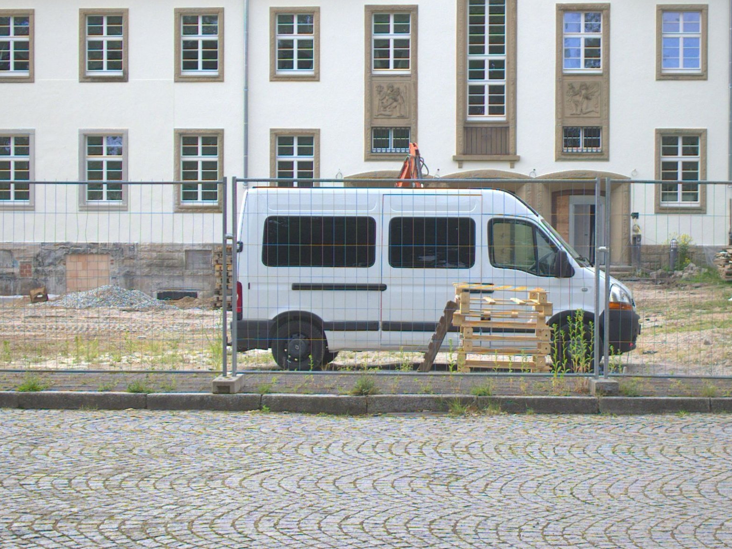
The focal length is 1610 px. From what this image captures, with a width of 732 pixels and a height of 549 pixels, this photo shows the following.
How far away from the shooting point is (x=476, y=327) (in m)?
17.5

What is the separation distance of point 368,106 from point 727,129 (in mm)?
10854

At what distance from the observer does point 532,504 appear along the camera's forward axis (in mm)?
9191

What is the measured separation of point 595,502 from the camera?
9.40 metres

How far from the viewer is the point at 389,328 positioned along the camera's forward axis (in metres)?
20.7

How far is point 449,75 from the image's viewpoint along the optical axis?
4898cm

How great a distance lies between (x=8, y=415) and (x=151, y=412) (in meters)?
1.38

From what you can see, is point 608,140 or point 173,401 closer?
point 173,401

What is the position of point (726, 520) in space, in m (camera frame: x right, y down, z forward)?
(1.96, 1.33, 8.75)

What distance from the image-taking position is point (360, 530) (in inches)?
319

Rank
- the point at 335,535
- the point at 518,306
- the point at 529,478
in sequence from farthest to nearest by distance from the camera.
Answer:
the point at 518,306
the point at 529,478
the point at 335,535

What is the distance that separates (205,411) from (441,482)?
17.6 ft

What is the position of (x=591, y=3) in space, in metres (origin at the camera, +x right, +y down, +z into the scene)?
(6.82, -8.14, 48.54)

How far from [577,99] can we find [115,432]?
123ft

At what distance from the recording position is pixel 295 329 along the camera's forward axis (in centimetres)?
2092

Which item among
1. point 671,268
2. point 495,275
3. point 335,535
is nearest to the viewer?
point 335,535

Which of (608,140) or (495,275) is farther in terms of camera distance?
(608,140)

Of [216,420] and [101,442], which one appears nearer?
[101,442]

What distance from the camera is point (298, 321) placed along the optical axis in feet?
69.2

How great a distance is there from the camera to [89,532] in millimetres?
8225

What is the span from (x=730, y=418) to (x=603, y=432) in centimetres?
181

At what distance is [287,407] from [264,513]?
6.22 meters

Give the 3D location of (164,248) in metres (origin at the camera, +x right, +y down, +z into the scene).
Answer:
(-6.23, -0.80, 49.93)
